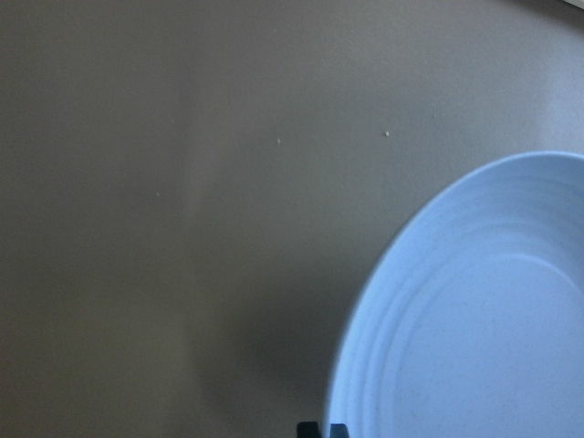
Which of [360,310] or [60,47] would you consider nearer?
[360,310]

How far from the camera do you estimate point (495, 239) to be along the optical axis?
18.7 centimetres

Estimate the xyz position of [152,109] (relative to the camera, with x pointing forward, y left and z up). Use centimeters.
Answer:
(21.0, 6.9, 5.6)

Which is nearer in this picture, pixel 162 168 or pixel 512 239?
pixel 512 239

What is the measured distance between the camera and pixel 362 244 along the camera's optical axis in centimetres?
24.4

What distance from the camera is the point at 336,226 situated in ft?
0.784

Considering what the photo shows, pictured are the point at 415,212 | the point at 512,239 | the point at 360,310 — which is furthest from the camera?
the point at 415,212

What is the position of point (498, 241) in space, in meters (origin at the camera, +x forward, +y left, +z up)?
(0.187, -0.091, -0.009)

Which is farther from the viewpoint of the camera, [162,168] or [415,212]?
[415,212]

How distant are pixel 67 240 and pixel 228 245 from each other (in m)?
0.075

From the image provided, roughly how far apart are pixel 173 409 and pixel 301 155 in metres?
0.147

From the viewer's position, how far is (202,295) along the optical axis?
0.711ft

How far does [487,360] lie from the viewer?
18.4 cm

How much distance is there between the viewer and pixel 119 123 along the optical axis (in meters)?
0.206

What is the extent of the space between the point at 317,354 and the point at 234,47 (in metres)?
0.171

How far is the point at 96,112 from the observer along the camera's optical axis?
0.203 metres

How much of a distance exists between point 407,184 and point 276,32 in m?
0.114

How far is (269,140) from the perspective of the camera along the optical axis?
228 millimetres

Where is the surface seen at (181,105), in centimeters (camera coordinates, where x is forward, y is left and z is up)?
(21.4, 5.6, 5.9)

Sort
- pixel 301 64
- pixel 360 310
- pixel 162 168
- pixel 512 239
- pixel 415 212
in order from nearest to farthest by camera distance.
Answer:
pixel 360 310
pixel 512 239
pixel 162 168
pixel 301 64
pixel 415 212

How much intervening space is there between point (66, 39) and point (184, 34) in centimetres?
5.5

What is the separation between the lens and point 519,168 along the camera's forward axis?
0.179m
